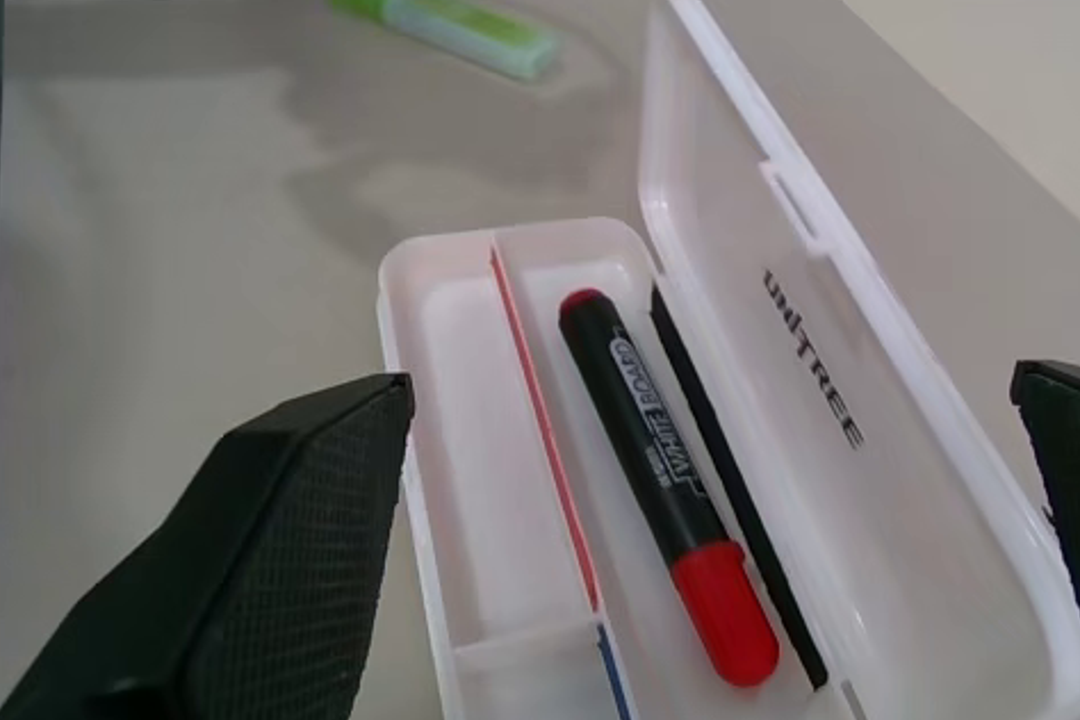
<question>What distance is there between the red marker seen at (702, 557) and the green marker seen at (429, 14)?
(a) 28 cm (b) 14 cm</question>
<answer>(a)</answer>
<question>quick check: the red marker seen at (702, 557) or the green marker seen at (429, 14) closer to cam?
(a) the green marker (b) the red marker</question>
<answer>(b)</answer>
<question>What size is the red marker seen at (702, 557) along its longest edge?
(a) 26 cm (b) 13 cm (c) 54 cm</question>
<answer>(b)</answer>
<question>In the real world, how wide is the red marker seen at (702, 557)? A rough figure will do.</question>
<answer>2 cm</answer>
